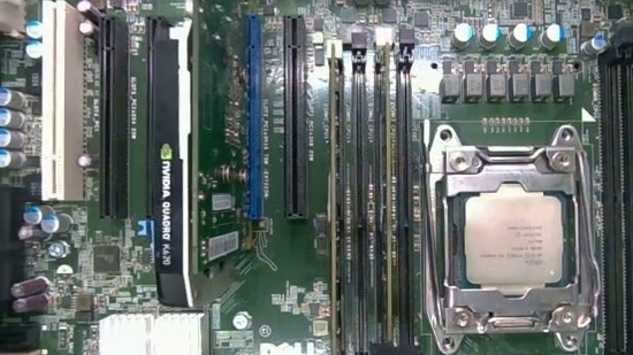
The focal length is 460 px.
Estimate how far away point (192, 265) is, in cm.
13.7
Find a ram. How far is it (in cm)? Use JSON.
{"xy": [384, 208], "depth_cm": 20.6}
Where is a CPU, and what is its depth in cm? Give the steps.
Location: (516, 242)
Edge pixels: (513, 185), (513, 292)
Size in the image = 292 - 185 = 107 px
Physical size ≈ 4.7 cm
Depth = focal length · physical size / size in the image = 460 · 4.7 / 107 = 20.2 cm
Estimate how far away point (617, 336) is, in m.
0.204
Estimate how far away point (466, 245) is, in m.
0.201
